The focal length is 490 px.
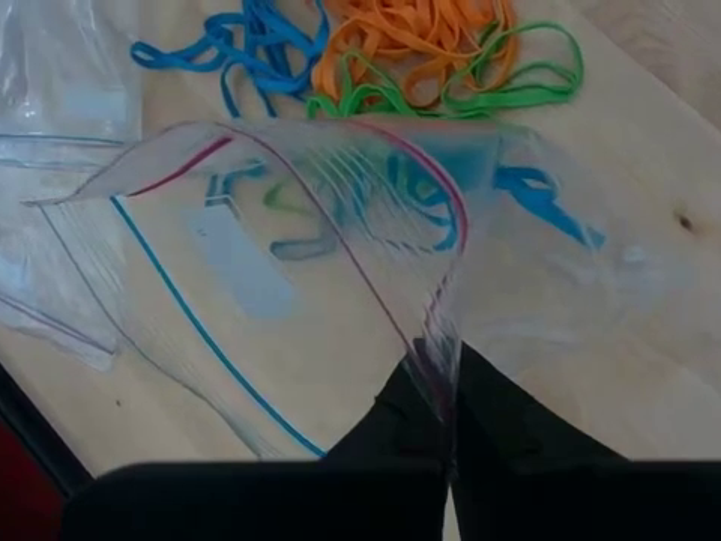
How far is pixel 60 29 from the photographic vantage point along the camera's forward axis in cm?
37.1

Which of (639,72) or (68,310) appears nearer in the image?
(639,72)

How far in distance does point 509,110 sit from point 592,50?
0.046 metres

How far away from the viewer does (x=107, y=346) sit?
1.357ft

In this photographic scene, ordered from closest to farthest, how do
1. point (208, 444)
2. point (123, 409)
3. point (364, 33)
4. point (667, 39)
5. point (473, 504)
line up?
point (473, 504), point (667, 39), point (364, 33), point (208, 444), point (123, 409)

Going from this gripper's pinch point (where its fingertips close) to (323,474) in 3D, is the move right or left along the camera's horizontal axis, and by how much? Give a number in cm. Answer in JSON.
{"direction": "left", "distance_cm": 2.2}

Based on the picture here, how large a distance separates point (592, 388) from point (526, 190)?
4.38 inches

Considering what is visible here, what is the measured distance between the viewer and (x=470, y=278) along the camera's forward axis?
26.7 centimetres

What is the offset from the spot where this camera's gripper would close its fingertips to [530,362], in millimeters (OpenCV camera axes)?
(74, 31, 152)

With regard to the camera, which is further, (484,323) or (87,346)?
(87,346)

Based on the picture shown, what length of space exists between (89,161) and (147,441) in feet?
0.743

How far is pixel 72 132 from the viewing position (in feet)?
1.262

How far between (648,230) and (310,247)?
0.191 meters

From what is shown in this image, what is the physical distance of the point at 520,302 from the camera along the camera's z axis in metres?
0.257

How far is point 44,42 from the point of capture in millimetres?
380

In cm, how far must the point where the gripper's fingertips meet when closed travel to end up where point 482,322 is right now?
16.8

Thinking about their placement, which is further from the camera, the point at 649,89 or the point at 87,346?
the point at 87,346

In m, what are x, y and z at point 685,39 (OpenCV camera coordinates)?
(0.145, -0.103, 0.204)

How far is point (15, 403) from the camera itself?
468 mm

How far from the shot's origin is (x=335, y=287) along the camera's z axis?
30.7 cm

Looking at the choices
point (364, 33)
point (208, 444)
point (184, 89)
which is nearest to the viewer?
point (364, 33)

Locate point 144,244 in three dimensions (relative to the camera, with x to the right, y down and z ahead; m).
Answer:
(-0.158, -0.019, 0.374)

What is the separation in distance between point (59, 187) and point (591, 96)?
391 millimetres

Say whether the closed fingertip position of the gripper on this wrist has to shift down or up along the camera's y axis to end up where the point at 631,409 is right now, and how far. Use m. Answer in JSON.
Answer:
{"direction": "down", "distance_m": 0.053}

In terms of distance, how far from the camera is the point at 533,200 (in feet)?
0.802

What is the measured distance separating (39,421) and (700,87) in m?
0.560

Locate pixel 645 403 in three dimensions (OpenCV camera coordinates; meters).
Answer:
(0.147, 0.069, 0.237)
